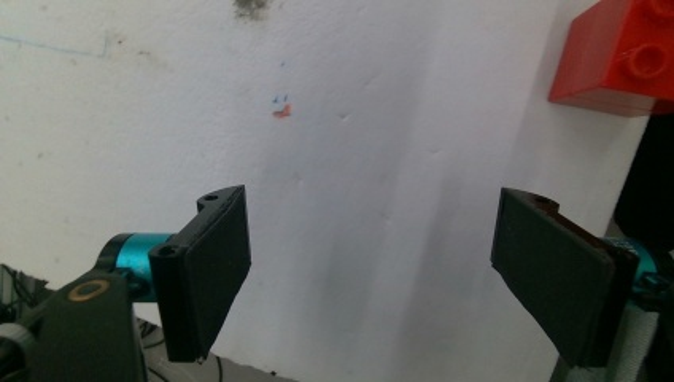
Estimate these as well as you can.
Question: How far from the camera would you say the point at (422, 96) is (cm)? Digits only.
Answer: 15.6

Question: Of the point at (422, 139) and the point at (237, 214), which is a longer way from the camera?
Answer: point at (422, 139)

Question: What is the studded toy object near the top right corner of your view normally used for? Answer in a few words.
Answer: Building things in play

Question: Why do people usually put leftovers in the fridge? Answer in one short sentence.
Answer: The cold slows down spoilage so the food stays safe to eat for longer.

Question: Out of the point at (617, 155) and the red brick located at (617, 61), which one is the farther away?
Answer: point at (617, 155)

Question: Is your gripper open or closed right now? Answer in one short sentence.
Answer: My gripper is open.

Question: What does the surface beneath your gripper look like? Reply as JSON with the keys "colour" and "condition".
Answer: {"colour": "white", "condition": "marked with a few smudges and small stains"}

